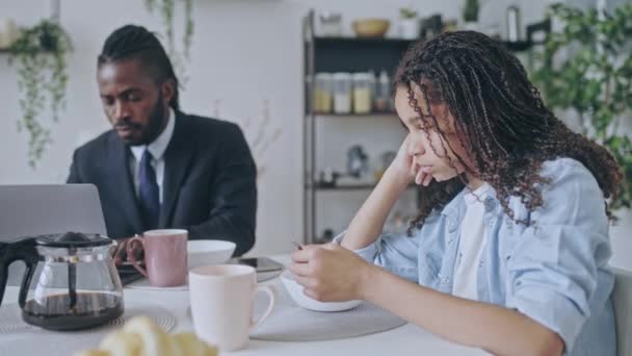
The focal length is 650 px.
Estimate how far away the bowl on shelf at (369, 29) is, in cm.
328.5
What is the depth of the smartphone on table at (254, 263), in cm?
127.3
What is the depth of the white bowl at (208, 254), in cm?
118.3
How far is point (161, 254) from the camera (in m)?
1.08
